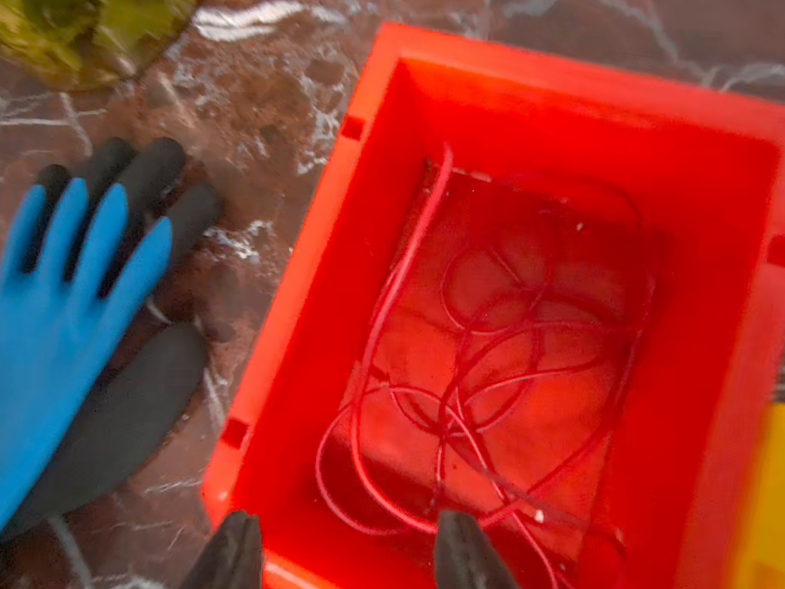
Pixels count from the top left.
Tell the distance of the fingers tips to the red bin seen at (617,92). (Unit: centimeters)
12.2 cm
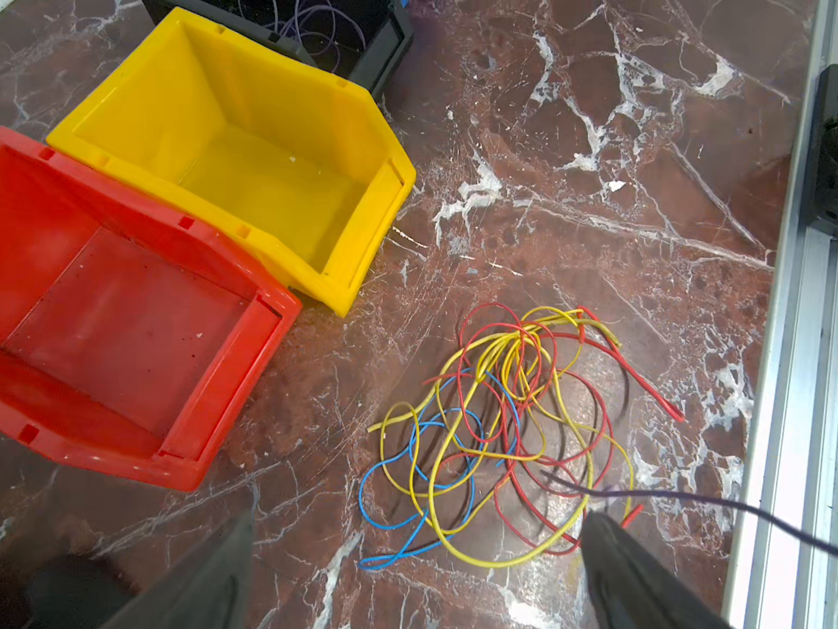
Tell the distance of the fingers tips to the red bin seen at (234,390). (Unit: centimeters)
16.2 cm
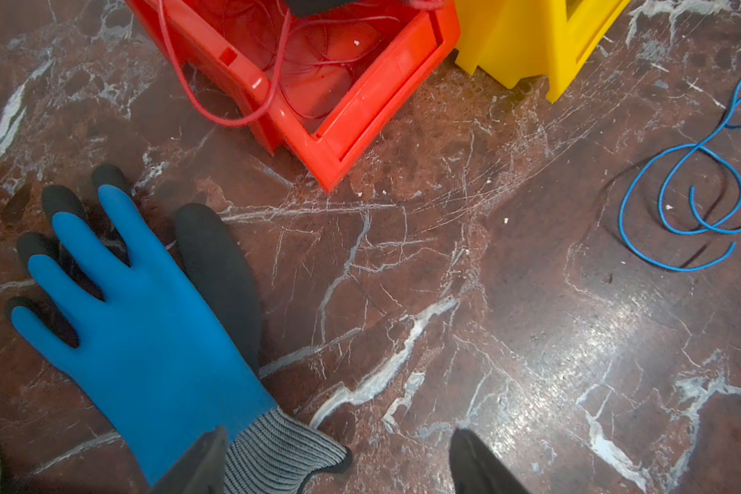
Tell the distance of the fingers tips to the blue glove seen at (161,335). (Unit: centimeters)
12.4 cm
